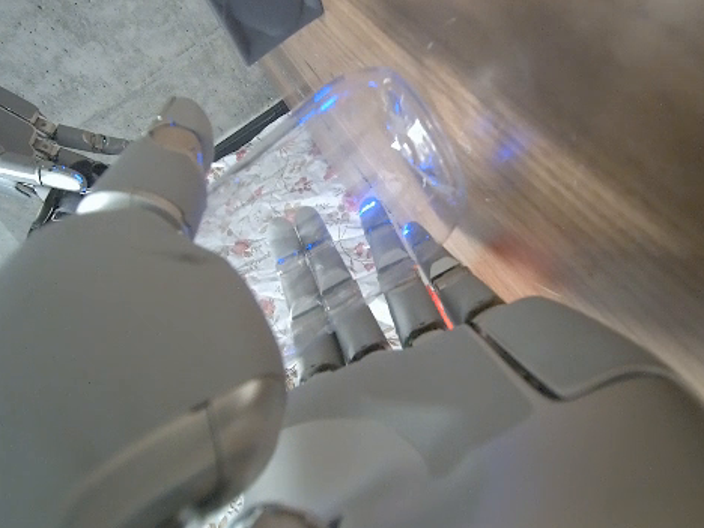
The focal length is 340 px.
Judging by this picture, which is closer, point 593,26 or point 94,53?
point 593,26

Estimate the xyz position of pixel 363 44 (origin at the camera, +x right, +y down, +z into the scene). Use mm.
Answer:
(6, -103, 174)

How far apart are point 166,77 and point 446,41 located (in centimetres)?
92.9

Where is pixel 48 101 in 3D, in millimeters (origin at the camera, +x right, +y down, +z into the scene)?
(-654, -322, 764)

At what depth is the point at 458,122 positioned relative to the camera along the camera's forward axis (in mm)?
124

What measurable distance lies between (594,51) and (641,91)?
11 mm

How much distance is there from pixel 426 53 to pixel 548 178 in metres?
0.061

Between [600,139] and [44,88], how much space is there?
1.020m

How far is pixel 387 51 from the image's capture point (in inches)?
5.98

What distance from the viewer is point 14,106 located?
350mm

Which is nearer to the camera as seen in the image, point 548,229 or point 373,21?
point 548,229

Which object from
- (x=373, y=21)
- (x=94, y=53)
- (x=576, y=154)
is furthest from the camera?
(x=94, y=53)

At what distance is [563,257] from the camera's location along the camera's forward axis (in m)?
0.113

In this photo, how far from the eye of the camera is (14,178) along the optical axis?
299 mm

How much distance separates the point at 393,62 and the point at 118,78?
893 mm

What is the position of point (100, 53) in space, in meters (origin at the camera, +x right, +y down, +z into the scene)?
(-0.533, -0.410, 0.747)

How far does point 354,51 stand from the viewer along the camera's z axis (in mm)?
192

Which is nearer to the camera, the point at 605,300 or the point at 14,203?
the point at 605,300

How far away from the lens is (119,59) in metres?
0.770

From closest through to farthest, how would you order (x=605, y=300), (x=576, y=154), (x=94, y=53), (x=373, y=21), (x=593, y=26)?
(x=593, y=26)
(x=576, y=154)
(x=605, y=300)
(x=373, y=21)
(x=94, y=53)

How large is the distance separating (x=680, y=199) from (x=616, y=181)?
0.045 feet

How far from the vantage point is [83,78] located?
30.05 inches

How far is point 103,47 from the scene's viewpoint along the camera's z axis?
742mm
